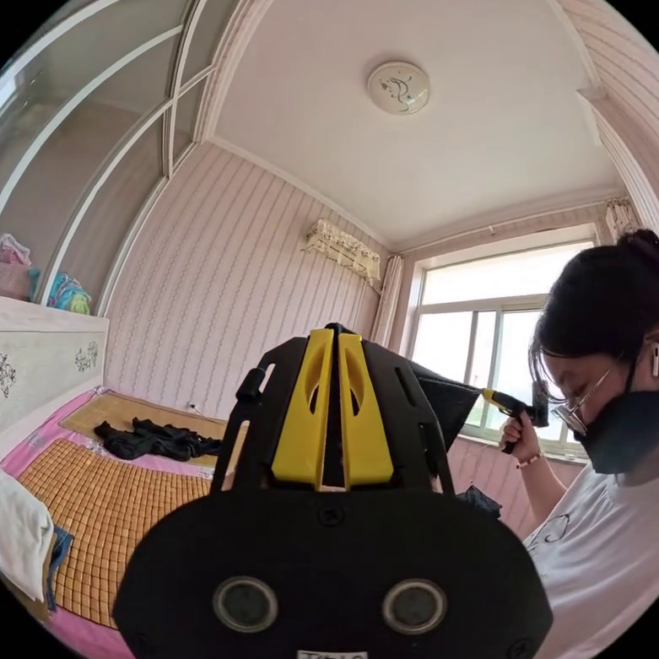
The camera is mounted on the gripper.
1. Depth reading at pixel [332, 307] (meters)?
Approx. 2.78 m.
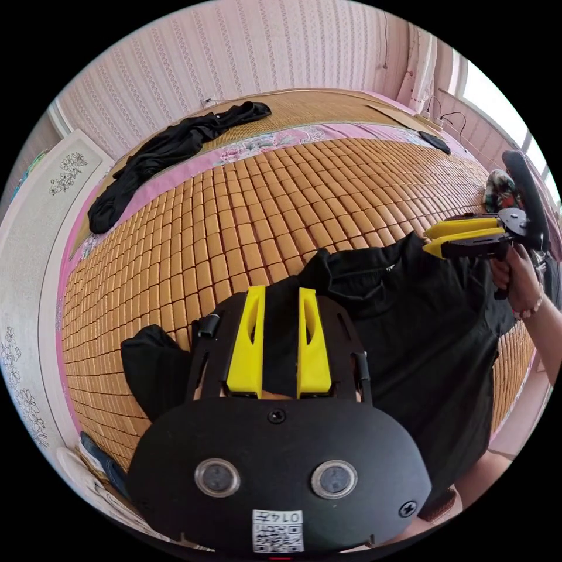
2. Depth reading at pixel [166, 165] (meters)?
Approx. 0.47 m.
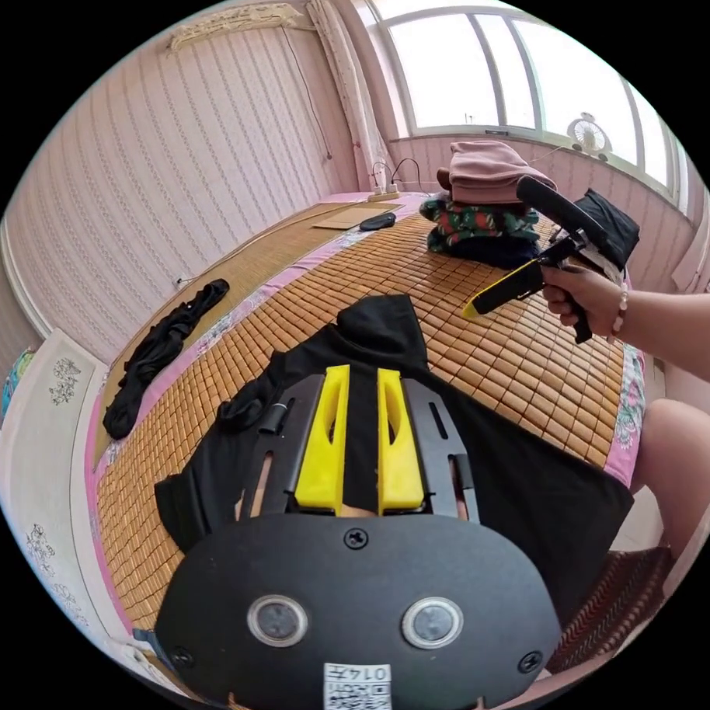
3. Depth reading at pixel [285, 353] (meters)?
Approx. 0.40 m.
